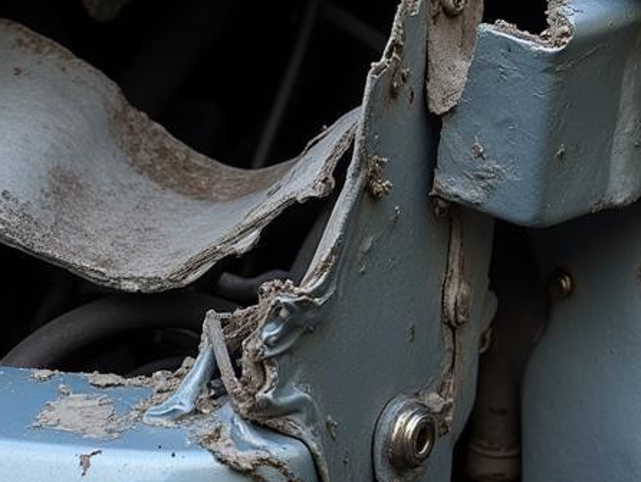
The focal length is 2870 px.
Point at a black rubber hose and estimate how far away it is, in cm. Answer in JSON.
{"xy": [109, 324], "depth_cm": 135.3}
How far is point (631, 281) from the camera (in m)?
1.355
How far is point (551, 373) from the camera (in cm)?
137.8
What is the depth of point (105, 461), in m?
1.186
